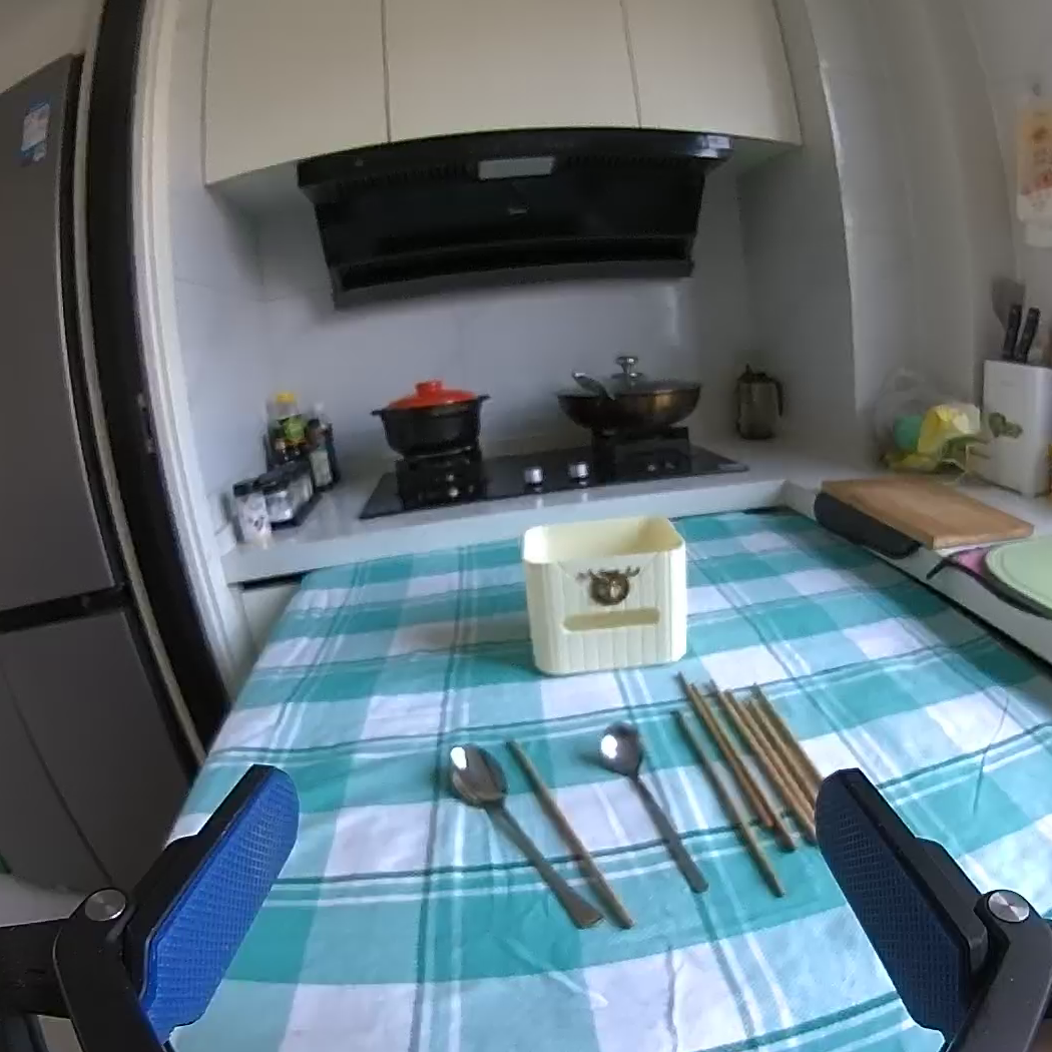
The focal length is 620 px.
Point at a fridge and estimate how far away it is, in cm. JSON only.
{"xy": [54, 717], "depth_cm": 95.5}
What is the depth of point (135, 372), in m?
0.762
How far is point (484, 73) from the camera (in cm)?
88.1
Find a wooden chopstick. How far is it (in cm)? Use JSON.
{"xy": [549, 803], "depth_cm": 45.5}
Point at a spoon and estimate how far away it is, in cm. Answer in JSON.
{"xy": [477, 775], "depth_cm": 47.3}
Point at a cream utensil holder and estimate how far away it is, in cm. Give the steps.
Location: (605, 586)
Endpoints: (527, 602), (685, 587)
Apparent size = sqrt((685 - 527)^2 + (602 - 587)^2) = 159 px
Real size ≈ 15.6 cm
Depth = focal length * real size / apparent size = 620 * 15.6 / 159 = 60.8 cm
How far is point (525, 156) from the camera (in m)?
1.006
